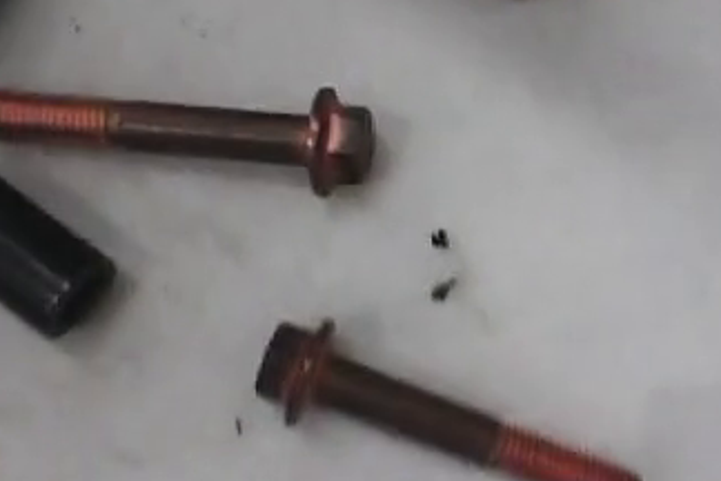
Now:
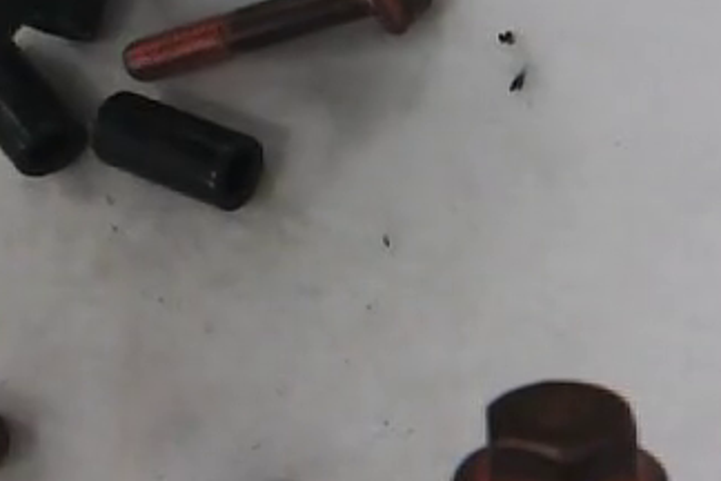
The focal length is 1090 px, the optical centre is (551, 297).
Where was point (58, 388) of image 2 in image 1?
out of view
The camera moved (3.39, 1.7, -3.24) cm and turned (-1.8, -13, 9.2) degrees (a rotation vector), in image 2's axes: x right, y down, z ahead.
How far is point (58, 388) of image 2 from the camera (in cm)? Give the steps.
Match in image 1: out of view, so can't triangulate
Estimated depth ≈ 25.1 cm
